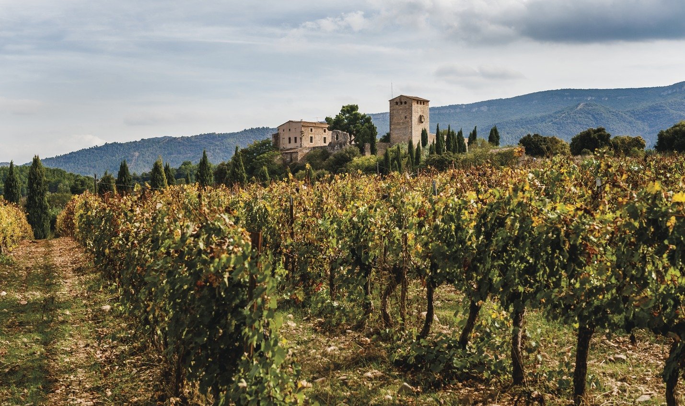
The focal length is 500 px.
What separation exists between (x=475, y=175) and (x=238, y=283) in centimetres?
588

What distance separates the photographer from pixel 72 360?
6.52 meters

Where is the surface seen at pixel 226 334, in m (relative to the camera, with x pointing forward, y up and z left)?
(3.92, -1.02, 0.91)

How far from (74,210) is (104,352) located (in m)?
20.3

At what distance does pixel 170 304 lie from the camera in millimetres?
4613

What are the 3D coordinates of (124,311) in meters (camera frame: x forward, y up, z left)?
(6.20, -1.34, 2.69)

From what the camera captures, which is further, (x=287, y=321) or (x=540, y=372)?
(x=287, y=321)

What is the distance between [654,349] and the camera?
6.15 meters

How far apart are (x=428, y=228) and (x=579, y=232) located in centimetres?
216

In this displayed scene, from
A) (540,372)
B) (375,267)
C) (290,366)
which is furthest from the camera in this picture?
(375,267)

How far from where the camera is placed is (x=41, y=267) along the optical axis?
51.8ft

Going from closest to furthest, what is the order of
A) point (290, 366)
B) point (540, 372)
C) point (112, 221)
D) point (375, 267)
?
point (290, 366), point (540, 372), point (375, 267), point (112, 221)

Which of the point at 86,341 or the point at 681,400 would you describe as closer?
the point at 681,400

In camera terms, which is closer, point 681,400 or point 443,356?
point 681,400

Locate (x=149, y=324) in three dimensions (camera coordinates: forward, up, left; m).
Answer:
(5.86, -1.42, 2.25)

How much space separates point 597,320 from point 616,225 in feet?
2.66

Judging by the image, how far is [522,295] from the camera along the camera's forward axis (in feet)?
15.7

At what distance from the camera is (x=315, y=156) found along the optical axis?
62.7 meters

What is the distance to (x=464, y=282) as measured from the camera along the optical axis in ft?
18.0

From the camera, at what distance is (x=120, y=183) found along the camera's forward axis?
4125cm

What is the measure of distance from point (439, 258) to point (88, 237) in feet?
36.8

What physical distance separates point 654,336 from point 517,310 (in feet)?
9.80

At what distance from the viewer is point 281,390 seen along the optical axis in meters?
3.72
